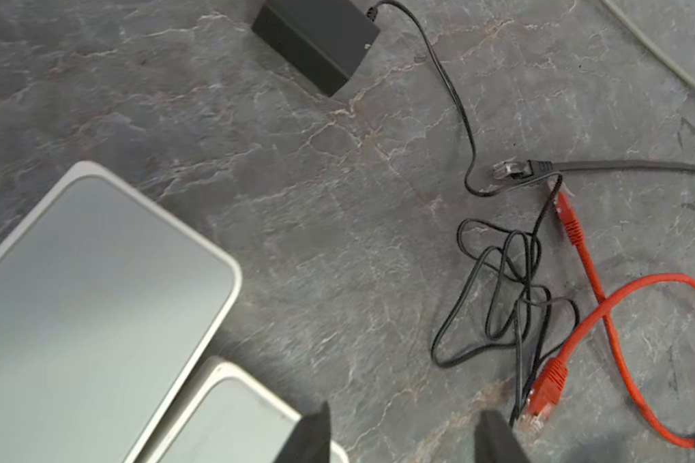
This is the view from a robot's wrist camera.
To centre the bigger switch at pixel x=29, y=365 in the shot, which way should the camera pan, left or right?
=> Left.
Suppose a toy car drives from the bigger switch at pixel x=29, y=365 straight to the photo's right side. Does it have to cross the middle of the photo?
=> Yes.
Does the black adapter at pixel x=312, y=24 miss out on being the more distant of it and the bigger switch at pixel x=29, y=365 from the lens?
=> No.
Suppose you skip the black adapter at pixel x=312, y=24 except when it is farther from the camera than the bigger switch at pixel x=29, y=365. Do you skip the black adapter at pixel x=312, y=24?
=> No.
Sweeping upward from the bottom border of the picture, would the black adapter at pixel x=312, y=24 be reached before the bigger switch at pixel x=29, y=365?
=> No.
